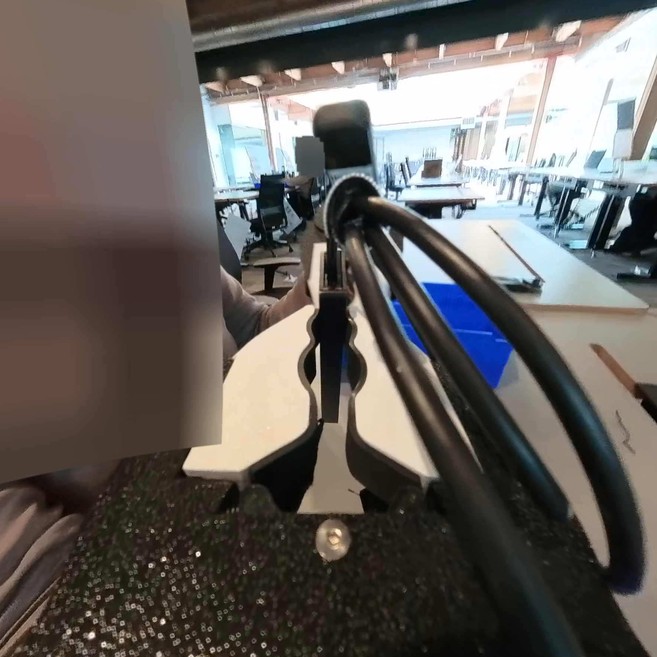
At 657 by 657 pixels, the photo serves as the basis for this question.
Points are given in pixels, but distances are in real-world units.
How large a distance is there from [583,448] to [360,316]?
0.07 metres

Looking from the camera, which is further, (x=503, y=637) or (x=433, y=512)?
(x=433, y=512)

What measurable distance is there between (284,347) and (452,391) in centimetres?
5.3

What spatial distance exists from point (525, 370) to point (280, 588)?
585mm

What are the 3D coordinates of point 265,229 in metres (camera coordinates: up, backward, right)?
(1.269, -3.827, -0.804)

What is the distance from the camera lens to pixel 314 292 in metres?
0.25

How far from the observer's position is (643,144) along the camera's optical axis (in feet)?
12.30

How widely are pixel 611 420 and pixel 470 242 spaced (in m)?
1.02

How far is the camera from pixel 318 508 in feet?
1.08

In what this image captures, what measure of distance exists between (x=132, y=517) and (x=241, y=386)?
3.7 cm

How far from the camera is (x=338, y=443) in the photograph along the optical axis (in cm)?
40.5

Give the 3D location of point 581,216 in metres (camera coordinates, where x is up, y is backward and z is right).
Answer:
(1.584, -4.210, 3.544)

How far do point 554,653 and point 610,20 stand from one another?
7.90m

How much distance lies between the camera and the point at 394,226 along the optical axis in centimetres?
7.9

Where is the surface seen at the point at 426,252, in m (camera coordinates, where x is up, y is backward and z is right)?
(0.018, -0.072, 0.023)

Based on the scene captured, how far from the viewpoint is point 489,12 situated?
3.78m

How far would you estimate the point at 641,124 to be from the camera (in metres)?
3.70

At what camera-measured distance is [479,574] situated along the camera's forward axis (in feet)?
0.15

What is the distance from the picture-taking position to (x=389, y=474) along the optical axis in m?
0.07
